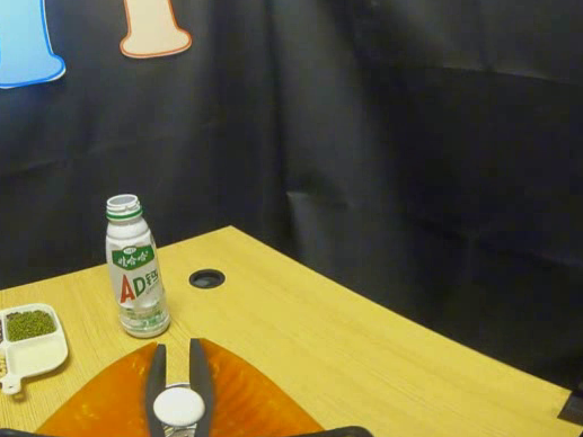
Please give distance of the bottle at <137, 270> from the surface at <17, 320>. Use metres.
0.223 metres
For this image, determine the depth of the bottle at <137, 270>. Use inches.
13.2 inches
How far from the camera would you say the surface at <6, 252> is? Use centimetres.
52.1 centimetres
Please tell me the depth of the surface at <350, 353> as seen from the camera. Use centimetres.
37.0 centimetres
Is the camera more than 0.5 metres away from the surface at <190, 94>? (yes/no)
Yes
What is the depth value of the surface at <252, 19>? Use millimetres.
800 millimetres
